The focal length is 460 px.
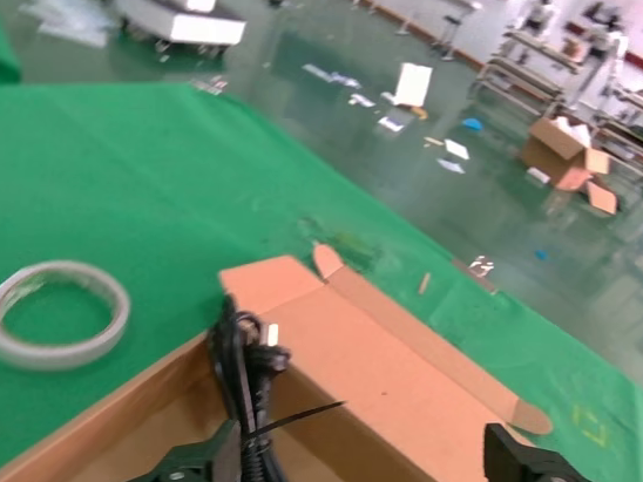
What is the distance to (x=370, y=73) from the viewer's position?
4.50m

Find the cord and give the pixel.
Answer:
(245, 380)

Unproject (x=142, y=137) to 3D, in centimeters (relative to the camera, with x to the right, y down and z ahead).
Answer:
(-22.4, -13.0, 58.6)

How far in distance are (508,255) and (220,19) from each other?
7.241ft

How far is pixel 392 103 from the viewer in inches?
160.25

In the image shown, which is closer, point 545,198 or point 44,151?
point 44,151

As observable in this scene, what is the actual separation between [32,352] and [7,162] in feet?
0.80

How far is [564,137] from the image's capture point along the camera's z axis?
11.761ft

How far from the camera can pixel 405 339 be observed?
18.55 inches

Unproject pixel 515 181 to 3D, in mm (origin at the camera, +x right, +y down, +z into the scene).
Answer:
(1622, -499, 3786)

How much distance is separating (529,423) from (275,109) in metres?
2.72

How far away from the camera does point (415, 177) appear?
3014mm

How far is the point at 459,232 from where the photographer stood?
265.4 centimetres

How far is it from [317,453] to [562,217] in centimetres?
375.3

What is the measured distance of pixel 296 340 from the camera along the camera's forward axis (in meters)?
0.36

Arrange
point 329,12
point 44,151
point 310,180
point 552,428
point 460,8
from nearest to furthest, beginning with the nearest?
point 552,428 → point 44,151 → point 310,180 → point 329,12 → point 460,8

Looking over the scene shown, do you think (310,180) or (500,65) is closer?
(310,180)

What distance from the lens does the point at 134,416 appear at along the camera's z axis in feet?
0.95
